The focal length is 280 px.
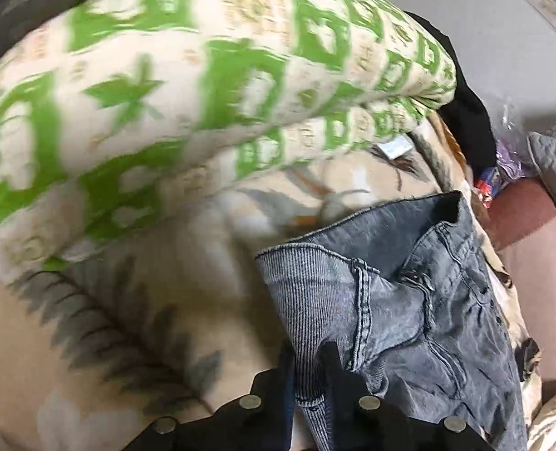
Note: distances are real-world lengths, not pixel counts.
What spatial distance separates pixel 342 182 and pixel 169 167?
7.31 inches

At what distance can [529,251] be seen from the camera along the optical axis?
0.399 metres

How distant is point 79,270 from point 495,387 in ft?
1.490

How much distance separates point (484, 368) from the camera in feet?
0.780

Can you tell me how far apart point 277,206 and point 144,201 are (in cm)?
10.4

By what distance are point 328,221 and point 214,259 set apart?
0.103 meters

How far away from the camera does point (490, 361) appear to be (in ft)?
0.789

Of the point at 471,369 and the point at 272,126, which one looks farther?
the point at 471,369

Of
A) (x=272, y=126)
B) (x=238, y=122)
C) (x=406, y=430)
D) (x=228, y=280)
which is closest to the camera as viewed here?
(x=406, y=430)

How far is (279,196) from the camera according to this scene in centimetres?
21.6

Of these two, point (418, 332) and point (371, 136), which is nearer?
point (418, 332)

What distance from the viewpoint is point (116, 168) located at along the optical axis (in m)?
0.087

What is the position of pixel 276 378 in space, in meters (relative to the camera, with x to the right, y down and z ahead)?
(-0.001, 0.054, 0.090)

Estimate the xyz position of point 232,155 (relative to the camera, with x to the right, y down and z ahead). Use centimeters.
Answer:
(-2.6, -4.0, 15.4)

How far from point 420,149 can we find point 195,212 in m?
0.343

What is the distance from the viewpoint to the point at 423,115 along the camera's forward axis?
31.5 cm

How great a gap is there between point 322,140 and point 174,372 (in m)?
0.199

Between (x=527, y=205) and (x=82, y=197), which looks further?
(x=527, y=205)

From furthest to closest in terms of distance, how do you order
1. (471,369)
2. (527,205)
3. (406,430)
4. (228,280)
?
(527,205)
(471,369)
(228,280)
(406,430)

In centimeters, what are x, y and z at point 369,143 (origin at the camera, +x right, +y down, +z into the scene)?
(9.6, -9.3, 28.6)

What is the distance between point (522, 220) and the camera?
0.410 meters

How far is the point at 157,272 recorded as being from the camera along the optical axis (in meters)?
0.160

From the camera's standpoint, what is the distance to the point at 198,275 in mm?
170
